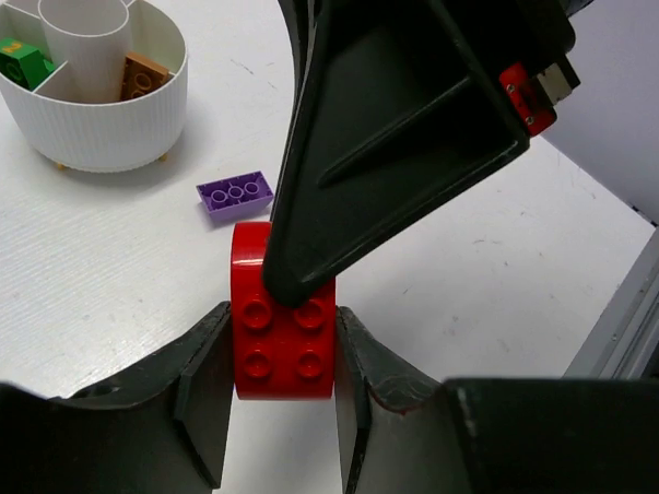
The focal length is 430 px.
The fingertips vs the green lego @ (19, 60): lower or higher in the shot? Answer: Lower
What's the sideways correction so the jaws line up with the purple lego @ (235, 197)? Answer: 2.2 inches left
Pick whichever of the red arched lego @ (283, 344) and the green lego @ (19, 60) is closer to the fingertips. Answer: The red arched lego
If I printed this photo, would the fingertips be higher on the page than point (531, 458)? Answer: Yes
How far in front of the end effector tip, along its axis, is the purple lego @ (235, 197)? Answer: 8.3 inches
